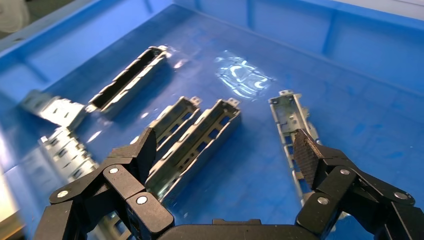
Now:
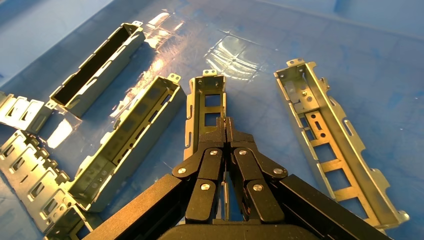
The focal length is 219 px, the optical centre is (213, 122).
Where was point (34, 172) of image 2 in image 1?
[74, 160]
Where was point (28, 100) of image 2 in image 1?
[71, 102]
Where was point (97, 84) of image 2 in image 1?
[128, 95]
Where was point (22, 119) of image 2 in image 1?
[64, 117]
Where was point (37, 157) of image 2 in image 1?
[77, 149]
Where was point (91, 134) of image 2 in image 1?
[119, 135]
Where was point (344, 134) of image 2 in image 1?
hidden
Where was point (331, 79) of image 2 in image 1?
[312, 108]
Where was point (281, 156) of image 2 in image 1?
[268, 164]
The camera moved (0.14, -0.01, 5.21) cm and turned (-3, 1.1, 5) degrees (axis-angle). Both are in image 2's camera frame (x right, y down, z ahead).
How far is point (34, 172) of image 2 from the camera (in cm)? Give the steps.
In image 1: (74, 160)
Lens distortion: small
With the camera's turn undone = (74, 160) rotated by (3, -1.1, -5) degrees = (73, 161)
Parallax in x = 73 - 34 = 39 px
Pixels from centre = 73 - 213 = -140 px
Depth = (focal length · move right - pixels from centre · move ahead) / parallax = (219 · 0.14 - (-140) · 5.21) / 39 = (30.66 - (-729.4)) / 39 = 760.06 / 39 = 19.5 cm
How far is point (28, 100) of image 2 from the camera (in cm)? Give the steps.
In image 1: (71, 102)
Lens distortion: small
With the camera's turn undone = (71, 102) rotated by (3, -1.1, -5) degrees = (63, 103)
Parallax in x = 63 - 28 = 35 px
Pixels from centre = 63 - 213 = -150 px
Depth = (focal length · move right - pixels from centre · move ahead) / parallax = (219 · 0.14 - (-150) · 5.21) / 35 = (30.66 - (-781.5)) / 35 = 812.16 / 35 = 23.2 cm
